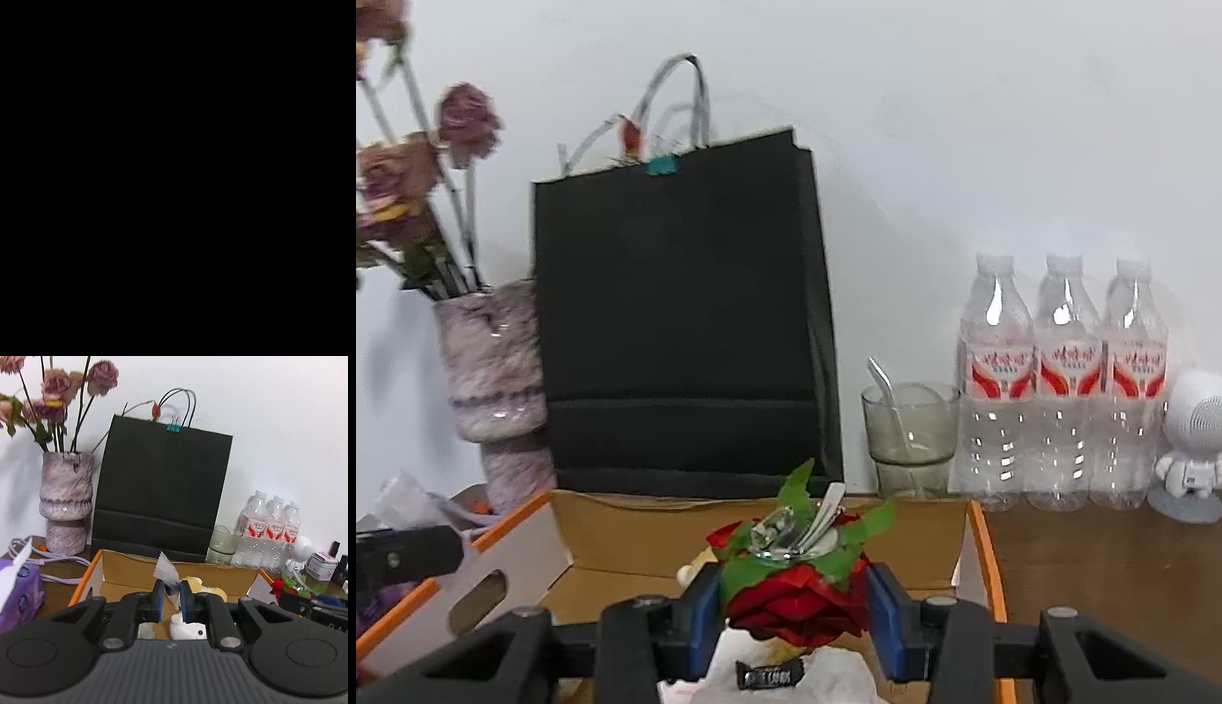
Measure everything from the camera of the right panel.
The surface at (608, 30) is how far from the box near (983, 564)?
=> Roughly 607 millimeters in a straight line.
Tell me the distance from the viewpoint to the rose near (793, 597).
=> Roughly 122 millimeters from the viewpoint.
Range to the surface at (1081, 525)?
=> Maybe 424 millimeters.
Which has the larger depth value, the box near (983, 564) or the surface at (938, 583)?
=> The surface at (938, 583) is more distant.
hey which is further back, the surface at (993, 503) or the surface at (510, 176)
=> The surface at (510, 176) lies farther out.
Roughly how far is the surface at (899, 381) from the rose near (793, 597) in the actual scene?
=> Close to 416 millimeters.
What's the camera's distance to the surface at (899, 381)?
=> About 524 millimeters.
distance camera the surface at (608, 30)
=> Looks like 513 millimeters.
